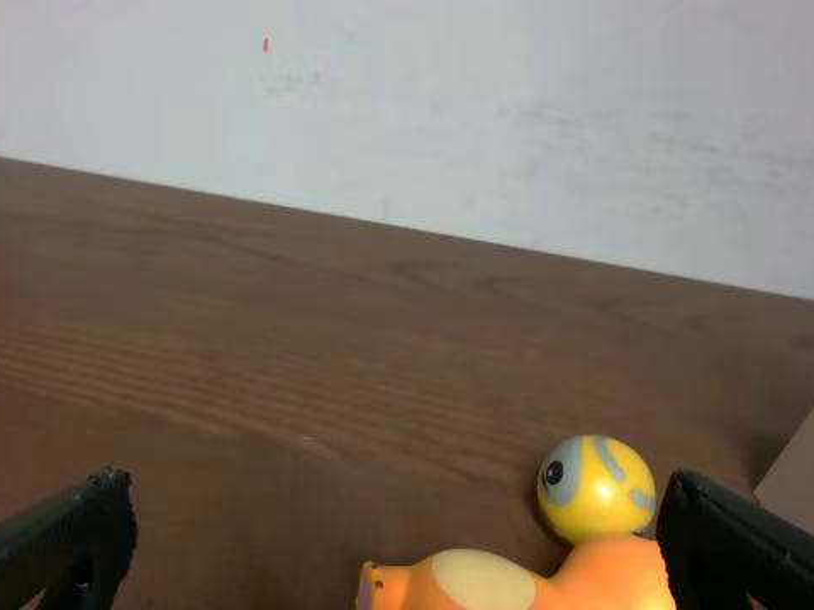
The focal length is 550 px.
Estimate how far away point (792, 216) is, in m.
0.556
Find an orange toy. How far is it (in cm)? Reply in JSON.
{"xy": [609, 578], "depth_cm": 21.3}
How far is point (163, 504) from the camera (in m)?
0.284
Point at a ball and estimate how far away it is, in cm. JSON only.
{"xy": [594, 482], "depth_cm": 26.4}
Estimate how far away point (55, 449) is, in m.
0.303
